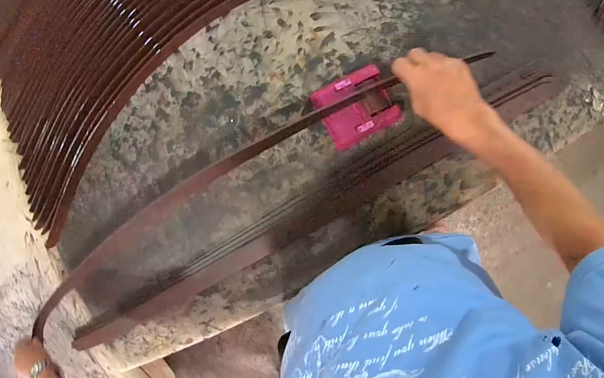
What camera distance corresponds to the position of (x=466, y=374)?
18.8cm

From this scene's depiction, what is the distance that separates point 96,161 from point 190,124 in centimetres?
21.9

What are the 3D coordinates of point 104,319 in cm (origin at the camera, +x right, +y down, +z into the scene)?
(-43.8, 27.4, 59.4)

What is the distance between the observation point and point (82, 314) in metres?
0.594

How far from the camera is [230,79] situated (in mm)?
531

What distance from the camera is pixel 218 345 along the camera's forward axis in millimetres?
1362

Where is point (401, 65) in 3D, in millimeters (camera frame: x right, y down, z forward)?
(125, -162, 397)

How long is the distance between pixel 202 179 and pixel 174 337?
31.4 cm

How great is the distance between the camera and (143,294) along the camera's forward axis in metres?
0.571

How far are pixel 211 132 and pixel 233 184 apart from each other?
0.095 metres

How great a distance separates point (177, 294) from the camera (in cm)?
56.3

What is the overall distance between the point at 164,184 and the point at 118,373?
0.470m

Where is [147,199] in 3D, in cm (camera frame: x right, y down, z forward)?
(-27.9, 1.6, 55.6)

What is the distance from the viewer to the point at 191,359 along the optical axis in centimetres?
143.3

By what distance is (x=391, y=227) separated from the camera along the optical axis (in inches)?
21.12

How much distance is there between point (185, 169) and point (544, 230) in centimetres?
53.7

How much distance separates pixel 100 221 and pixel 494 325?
0.657m

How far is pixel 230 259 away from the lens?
0.553m
